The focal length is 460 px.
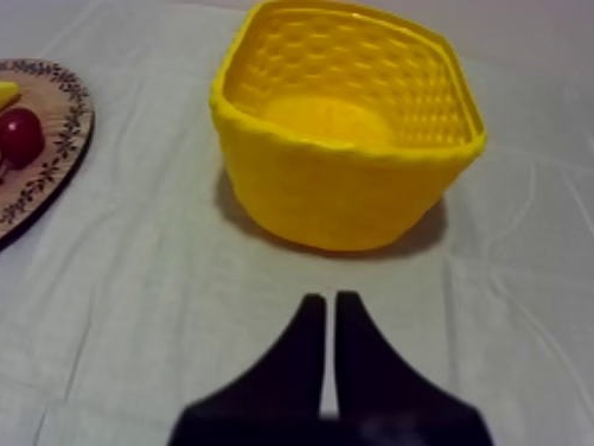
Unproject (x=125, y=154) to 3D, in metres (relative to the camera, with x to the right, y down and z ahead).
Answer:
(-0.150, -0.059, 0.379)

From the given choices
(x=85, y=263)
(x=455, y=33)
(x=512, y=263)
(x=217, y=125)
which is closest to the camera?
(x=217, y=125)

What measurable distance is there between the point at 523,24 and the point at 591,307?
0.43m

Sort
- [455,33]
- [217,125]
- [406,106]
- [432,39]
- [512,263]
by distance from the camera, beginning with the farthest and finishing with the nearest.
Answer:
[455,33]
[406,106]
[432,39]
[512,263]
[217,125]

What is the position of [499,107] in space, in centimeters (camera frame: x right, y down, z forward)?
(24.7, -14.4, 51.6)

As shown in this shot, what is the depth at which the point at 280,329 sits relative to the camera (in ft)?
0.95

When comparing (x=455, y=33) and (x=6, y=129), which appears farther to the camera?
(x=455, y=33)

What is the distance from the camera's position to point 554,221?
0.39 metres

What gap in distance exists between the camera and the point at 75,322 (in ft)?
0.89

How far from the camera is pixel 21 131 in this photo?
1.088 ft

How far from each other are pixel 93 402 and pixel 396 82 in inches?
14.82

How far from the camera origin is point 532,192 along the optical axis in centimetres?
41.6

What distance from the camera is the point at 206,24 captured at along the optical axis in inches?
21.88

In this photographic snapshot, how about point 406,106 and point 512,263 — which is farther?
point 406,106

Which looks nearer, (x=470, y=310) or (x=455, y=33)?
(x=470, y=310)

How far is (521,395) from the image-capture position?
0.27 metres

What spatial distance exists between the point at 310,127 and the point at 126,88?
0.20 metres

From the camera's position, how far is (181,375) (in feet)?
0.85

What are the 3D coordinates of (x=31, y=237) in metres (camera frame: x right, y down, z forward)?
(-0.203, 0.011, 0.309)

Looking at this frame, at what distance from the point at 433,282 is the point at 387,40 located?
23.4cm

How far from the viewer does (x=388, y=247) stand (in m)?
0.35

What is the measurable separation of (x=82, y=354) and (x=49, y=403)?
0.04 m

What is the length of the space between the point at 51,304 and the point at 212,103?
0.17m
